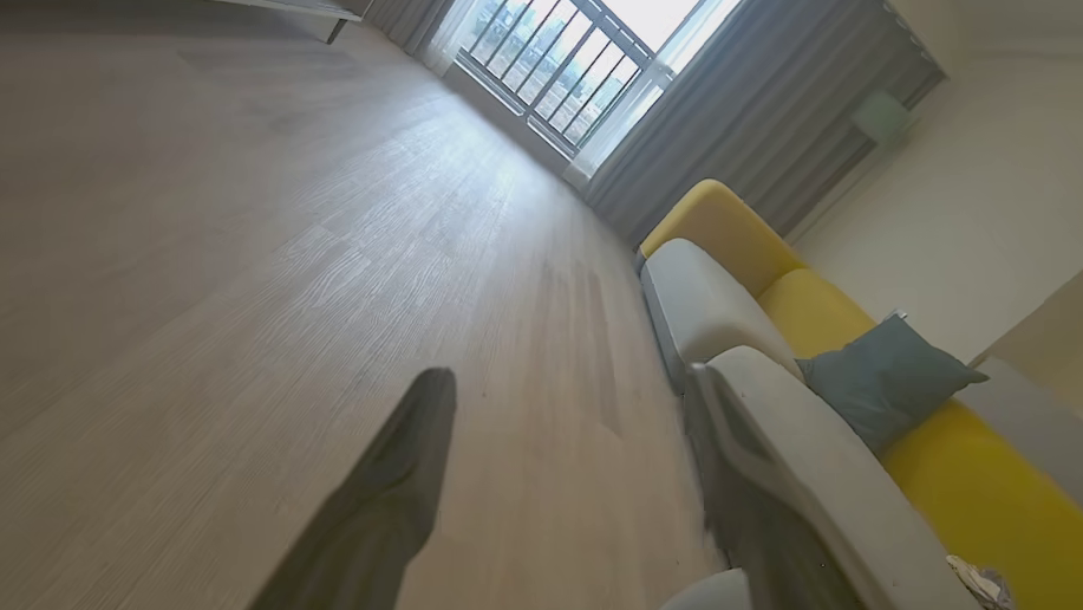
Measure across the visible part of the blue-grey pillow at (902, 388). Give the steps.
Actual span: about 34.8 cm
Endpoints: (865, 335), (924, 418)
Span in the image = sqrt((924 - 865)^2 + (418 - 335)^2) = 102 px
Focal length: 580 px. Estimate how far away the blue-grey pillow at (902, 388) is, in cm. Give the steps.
Distance from the camera = focal length * actual span / span in the image = 580 * 34.8 / 102 = 197.9 cm
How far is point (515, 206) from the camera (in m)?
2.415
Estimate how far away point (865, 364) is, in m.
1.944
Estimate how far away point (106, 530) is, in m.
0.556
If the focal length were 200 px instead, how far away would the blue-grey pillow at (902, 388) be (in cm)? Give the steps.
Distance from the camera = focal length * actual span / span in the image = 200 * 34.8 / 102 = 68.2 cm
